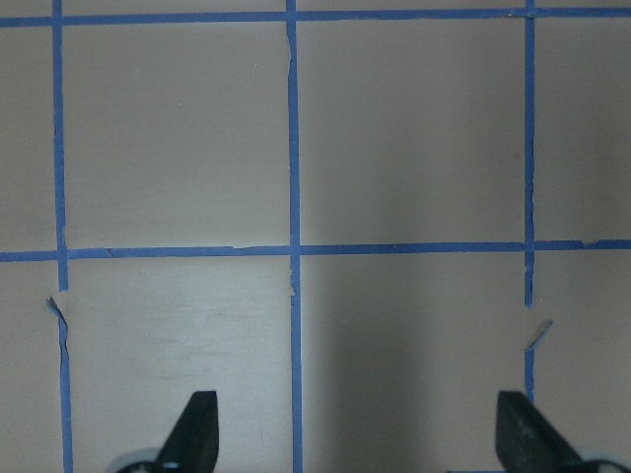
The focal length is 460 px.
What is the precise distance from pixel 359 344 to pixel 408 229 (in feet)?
0.425

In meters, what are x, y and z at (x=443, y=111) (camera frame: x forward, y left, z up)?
(0.467, -0.127, 0.129)

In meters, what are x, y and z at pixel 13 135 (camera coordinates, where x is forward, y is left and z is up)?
(0.466, 0.312, 0.105)

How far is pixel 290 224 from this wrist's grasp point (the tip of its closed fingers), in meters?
0.320

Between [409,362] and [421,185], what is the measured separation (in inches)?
7.19

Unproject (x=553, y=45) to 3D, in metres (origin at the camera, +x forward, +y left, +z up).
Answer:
(0.465, -0.240, 0.197)

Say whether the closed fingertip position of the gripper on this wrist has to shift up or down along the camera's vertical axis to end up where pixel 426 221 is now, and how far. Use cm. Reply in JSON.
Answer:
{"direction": "up", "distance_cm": 7.5}

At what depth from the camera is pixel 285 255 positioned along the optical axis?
47.0cm

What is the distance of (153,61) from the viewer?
0.464m

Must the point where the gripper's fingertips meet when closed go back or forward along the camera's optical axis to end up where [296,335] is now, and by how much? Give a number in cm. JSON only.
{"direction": "forward", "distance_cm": 31.2}

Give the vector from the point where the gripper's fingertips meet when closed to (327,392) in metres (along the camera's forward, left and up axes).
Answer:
(0.314, 0.002, -0.103)

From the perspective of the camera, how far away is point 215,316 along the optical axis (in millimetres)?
472

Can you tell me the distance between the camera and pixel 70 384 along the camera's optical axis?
0.473 metres

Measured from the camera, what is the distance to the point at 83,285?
18.52 inches

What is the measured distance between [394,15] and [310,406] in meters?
0.411

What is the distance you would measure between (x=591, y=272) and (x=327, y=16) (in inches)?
14.85

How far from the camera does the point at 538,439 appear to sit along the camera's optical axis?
0.117 metres

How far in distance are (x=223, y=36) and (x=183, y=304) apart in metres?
0.277

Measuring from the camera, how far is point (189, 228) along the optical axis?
0.469m

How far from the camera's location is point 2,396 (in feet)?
1.552

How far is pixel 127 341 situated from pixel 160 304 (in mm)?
51

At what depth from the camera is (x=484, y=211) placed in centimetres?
47.0
